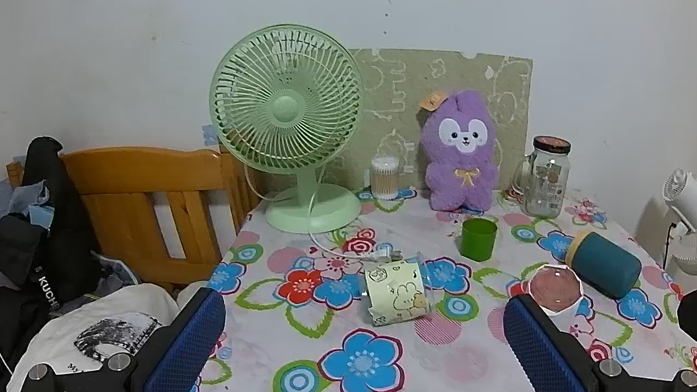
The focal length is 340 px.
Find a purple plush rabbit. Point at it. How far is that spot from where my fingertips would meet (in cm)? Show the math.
Where the fingertips would meet: at (361, 282), depth ≈ 13.1 cm
Purple plush rabbit: at (457, 139), depth ≈ 57.3 cm
Ahead = object depth − fingertip depth = 57.3 − 13.1 = 44.2 cm
Right of the fingertips ≈ 16.9 cm
Down from the fingertips ≈ -13.1 cm
Straight-line distance = √(ahead² + right² + down²) = √(44.2² + 16.9² + (-13.1)²) = 49.1 cm
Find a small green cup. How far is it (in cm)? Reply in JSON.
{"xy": [478, 233], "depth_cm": 48.3}
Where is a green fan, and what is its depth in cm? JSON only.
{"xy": [287, 87], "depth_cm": 41.7}
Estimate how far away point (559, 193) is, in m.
0.53
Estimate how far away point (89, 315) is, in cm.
44.4
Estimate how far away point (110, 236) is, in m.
0.73
